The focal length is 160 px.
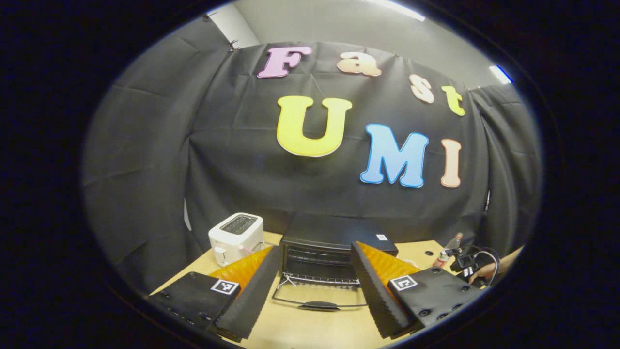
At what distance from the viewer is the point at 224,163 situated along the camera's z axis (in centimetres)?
72.4

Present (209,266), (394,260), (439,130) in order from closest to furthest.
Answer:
(394,260), (209,266), (439,130)

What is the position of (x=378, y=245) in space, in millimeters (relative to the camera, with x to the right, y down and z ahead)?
(201, 230, 392)

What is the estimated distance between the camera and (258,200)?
75.4cm

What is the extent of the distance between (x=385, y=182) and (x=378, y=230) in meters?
0.282

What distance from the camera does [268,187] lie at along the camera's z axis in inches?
28.92

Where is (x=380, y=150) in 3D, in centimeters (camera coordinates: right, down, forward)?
(32.7, -14.0, 66.3)

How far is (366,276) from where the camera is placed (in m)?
0.084

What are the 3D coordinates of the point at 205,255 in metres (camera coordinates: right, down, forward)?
(-0.422, 0.351, 0.433)

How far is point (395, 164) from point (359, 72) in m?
0.610

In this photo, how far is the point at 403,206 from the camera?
2.262 feet

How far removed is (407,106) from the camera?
628 millimetres

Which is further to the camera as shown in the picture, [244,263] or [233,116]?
[233,116]

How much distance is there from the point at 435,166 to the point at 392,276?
2.797 feet

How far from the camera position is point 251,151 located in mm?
713

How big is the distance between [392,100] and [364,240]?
0.757 meters

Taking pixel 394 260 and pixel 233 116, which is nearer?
pixel 394 260

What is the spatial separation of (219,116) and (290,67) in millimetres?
514

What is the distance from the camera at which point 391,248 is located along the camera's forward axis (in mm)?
365

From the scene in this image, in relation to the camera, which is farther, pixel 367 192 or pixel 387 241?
pixel 367 192

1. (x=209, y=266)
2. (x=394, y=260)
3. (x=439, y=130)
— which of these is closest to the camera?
(x=394, y=260)

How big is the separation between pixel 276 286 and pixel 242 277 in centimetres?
45.9

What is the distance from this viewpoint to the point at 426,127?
0.629m
